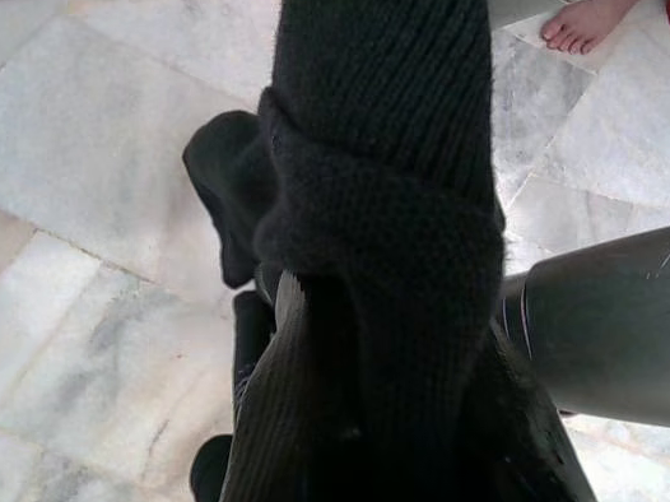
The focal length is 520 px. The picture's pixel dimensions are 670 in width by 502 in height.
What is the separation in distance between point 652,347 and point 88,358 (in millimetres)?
722

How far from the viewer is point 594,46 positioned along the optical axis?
84.7 centimetres

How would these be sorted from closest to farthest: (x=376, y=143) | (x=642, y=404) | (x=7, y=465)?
(x=376, y=143)
(x=642, y=404)
(x=7, y=465)

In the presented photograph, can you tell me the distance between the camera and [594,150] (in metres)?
0.838

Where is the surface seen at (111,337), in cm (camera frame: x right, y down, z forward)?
(-32.0, 12.3, 73.4)

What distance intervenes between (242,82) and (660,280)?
27.40 inches

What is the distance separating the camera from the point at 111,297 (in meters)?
0.738

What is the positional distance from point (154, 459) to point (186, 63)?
582 mm

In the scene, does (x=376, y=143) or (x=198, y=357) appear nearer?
(x=376, y=143)

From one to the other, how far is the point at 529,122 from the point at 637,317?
2.303ft

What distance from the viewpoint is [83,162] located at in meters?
0.751

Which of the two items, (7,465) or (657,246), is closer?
(657,246)

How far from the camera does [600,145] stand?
839 mm

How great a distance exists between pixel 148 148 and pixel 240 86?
167 millimetres

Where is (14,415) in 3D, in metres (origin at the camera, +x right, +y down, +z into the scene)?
(-0.448, 0.231, 0.718)

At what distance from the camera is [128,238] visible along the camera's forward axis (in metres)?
0.746

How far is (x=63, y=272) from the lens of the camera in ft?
2.416

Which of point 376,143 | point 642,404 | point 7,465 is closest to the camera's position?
point 376,143

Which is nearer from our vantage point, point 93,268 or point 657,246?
point 657,246

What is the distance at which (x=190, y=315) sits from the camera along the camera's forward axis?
0.744 metres

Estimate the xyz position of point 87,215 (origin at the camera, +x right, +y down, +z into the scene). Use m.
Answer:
(-0.362, -0.051, 0.745)

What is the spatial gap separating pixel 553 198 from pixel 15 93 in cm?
84.3

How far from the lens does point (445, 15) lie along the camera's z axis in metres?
0.054
